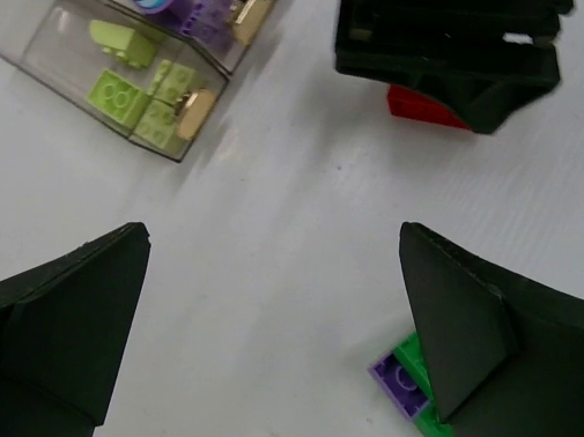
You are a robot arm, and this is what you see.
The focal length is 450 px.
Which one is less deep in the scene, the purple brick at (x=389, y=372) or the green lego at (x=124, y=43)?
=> The purple brick
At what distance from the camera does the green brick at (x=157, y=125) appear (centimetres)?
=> 34.7 cm
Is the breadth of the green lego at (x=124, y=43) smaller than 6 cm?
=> Yep
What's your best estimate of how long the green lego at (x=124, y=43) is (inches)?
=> 2.2 in
